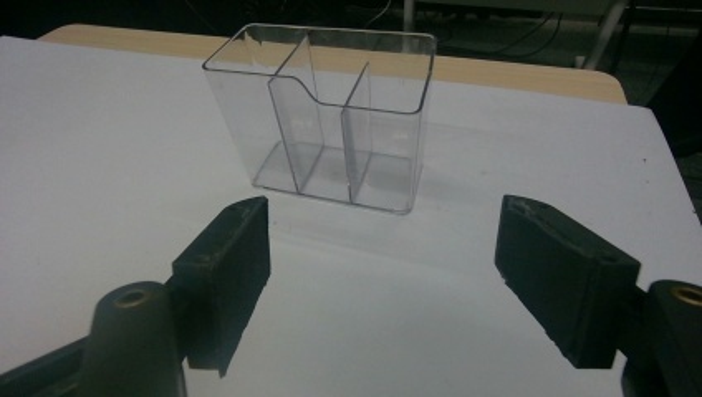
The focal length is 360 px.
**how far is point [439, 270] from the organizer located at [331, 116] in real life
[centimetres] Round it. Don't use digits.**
Eleven centimetres.

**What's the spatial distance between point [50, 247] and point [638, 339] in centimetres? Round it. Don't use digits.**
Thirty-three centimetres.

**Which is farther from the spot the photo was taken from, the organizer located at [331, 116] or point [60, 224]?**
Point [60, 224].

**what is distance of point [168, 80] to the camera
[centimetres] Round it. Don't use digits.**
Forty-one centimetres.

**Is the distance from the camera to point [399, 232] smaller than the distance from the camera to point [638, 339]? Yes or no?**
No.

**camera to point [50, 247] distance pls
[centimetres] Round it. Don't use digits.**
Twenty-six centimetres.

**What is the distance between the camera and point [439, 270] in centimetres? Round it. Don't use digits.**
Twenty-two centimetres.

